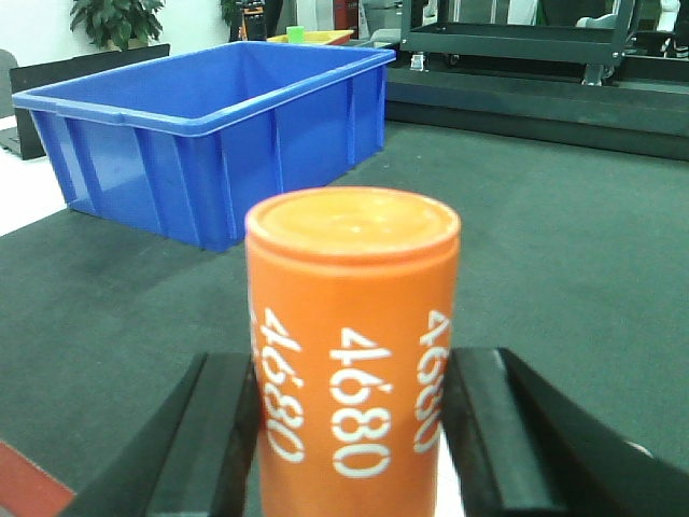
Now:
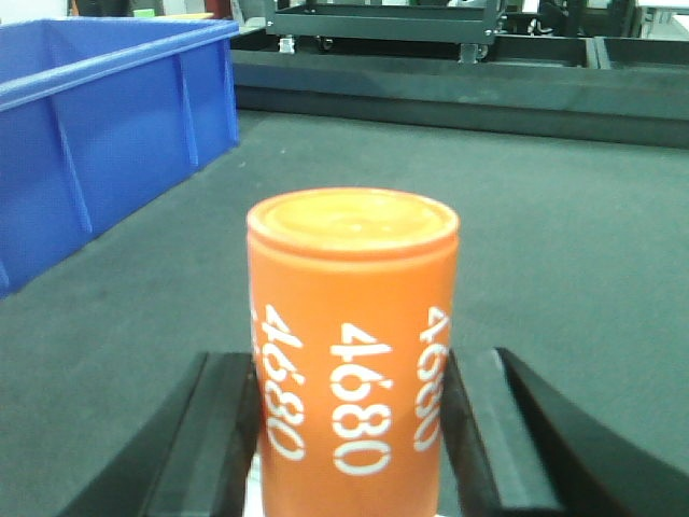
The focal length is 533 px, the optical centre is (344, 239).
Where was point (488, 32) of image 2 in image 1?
[615, 55]
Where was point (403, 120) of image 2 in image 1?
[525, 135]
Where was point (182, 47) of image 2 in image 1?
[356, 72]
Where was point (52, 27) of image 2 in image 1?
[247, 49]
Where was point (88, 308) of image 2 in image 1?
hidden
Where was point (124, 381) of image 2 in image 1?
hidden
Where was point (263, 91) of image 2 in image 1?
[403, 104]
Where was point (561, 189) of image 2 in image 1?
[665, 203]
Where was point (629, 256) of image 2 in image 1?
out of view
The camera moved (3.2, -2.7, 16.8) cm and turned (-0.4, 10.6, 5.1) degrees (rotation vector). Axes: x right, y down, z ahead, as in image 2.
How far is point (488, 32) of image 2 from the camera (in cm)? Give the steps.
Match in image 1: (615, 55)
Lens distortion: small
Corrected for the turn = (615, 55) rotated by (0.4, -10.6, -5.1) degrees = (485, 46)
Disparity in y = 46 - 32 = 14 px
Pixels from centre = 46 - 239 = -193 px
Depth = (focal length * move down - pixels from centre * move ahead) / disparity = (533 * (-2.7) - (-193) * 16.8) / 14 = (-1439.1 - (-3242.4)) / 14 = 1803.3 / 14 = 128.8 cm
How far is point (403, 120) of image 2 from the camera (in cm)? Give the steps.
Match in image 1: (525, 135)
Lens distortion: small
Corrected for the turn = (525, 135) rotated by (0.4, -10.6, -5.1) degrees = (411, 125)
Disparity in x = 411 - 403 = 8 px, too small to triangulate
Depth by eye ~ 84.1 cm
